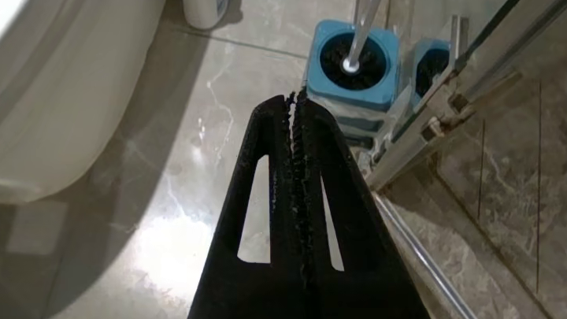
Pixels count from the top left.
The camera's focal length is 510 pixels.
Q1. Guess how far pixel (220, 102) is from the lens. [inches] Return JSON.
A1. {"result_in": 27.7}

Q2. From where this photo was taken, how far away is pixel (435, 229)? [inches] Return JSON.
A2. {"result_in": 24.9}

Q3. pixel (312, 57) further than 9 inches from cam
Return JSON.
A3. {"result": true}

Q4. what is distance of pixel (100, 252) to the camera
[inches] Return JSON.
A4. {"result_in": 24.4}

